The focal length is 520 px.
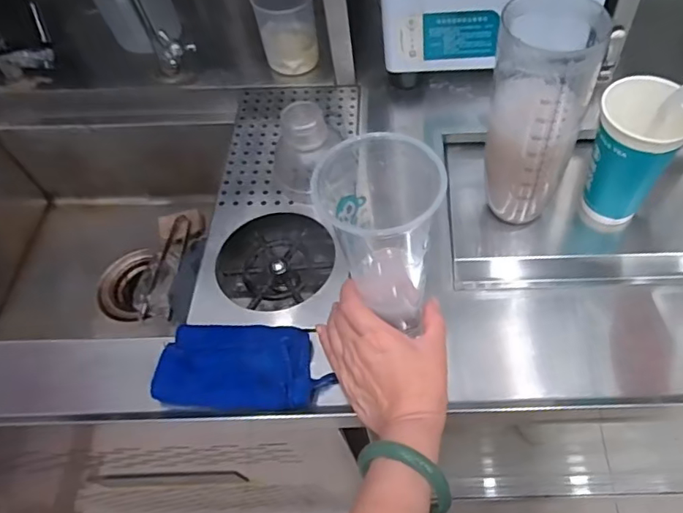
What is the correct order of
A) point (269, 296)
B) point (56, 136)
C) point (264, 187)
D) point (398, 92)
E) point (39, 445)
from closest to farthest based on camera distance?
point (269, 296) < point (264, 187) < point (398, 92) < point (56, 136) < point (39, 445)

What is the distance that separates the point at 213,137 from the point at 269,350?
411 millimetres

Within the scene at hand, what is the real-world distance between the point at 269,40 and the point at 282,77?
0.059m

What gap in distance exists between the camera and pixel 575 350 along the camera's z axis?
0.674 metres

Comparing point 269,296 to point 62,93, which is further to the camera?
point 62,93

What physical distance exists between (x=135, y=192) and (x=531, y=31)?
61.7 centimetres

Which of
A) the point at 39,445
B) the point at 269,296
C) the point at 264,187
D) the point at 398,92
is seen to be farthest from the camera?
the point at 39,445

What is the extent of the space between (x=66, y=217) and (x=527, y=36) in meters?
0.685

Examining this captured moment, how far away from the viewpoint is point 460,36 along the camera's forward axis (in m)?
0.569

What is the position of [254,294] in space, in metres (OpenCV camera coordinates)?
(-0.081, 0.038, 0.530)

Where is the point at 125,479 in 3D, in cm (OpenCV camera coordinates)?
(-26.9, 28.6, 71.1)

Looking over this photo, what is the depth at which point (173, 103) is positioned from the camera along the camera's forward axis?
717 mm

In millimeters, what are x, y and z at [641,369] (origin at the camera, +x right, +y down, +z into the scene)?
(398, 149, 631)

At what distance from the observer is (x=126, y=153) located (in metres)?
0.779

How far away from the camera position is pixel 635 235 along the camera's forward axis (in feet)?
1.969

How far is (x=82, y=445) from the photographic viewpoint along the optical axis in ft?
3.624

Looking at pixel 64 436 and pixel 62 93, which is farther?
pixel 64 436

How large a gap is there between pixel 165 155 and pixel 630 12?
63.5 centimetres

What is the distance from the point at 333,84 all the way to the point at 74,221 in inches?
17.25

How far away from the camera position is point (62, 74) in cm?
73.1

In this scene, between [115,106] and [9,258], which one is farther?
[9,258]

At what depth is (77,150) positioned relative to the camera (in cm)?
77.4

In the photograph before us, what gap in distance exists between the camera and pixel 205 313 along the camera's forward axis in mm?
507
